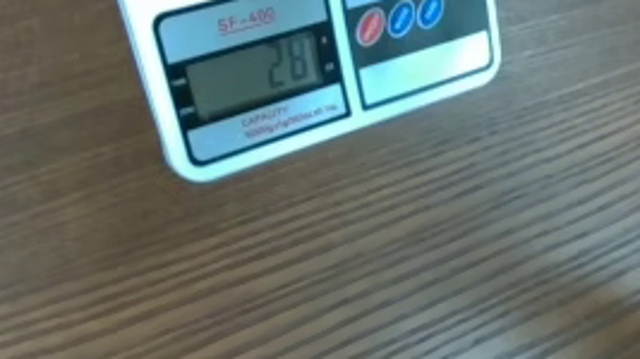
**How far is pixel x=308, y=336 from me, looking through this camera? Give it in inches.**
About 12.8 inches.

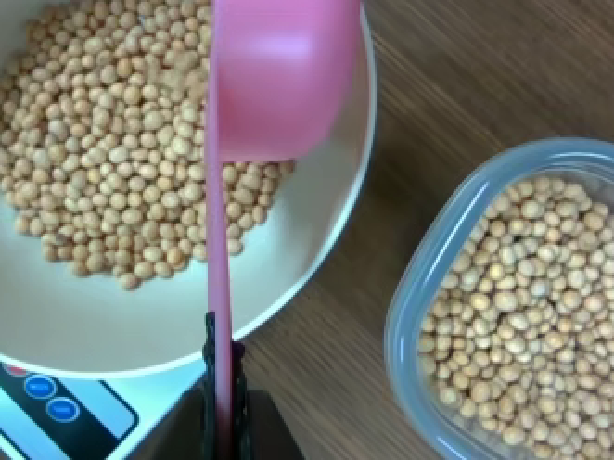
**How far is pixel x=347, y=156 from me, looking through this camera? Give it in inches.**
About 7.3 inches.

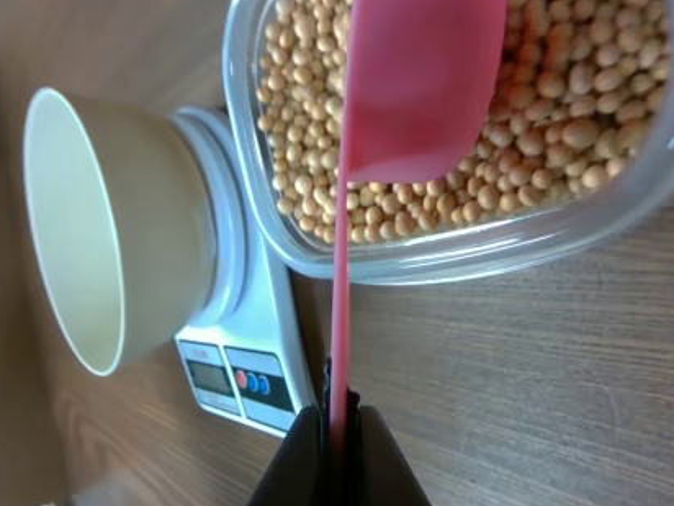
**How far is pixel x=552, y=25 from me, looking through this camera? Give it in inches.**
About 6.3 inches.

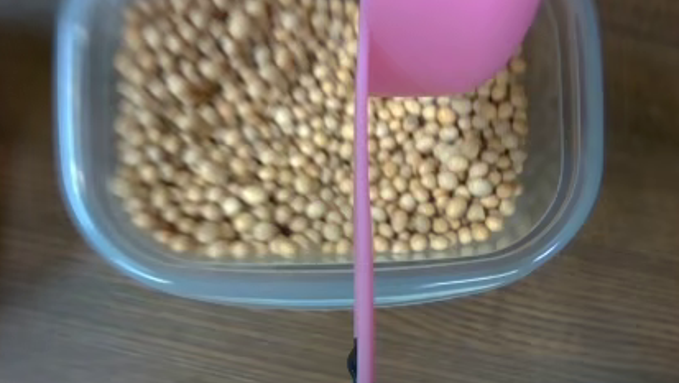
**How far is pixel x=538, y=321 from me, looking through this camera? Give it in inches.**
About 8.8 inches.

